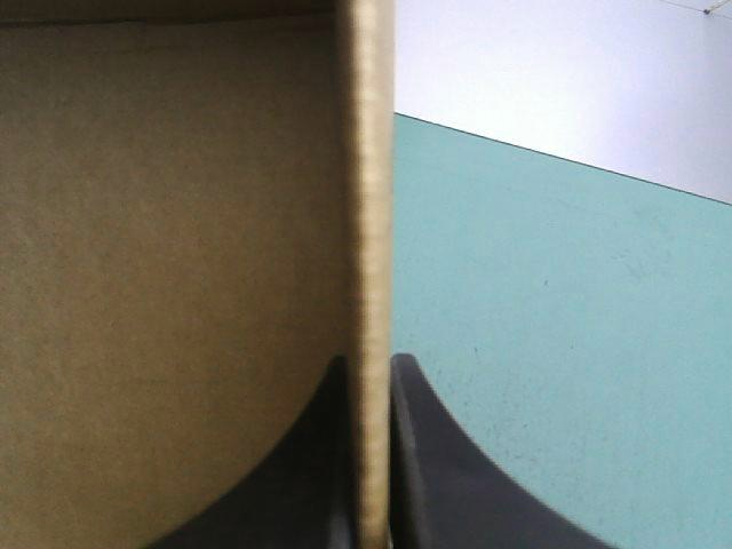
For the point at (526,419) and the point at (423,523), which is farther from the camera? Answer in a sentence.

The point at (526,419) is further.

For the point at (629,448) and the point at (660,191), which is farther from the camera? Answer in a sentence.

The point at (660,191) is further.

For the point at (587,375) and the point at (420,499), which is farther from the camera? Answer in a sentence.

The point at (587,375) is further.

